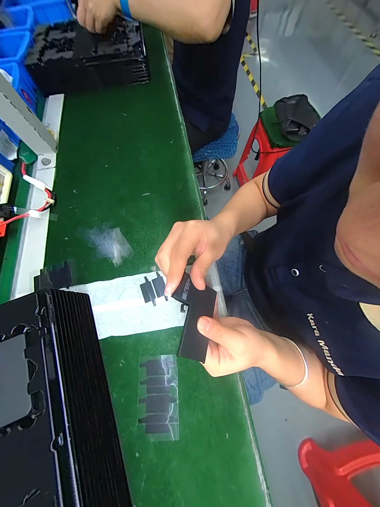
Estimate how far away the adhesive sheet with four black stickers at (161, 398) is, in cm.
22.8
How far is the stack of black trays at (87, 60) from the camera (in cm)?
45.0
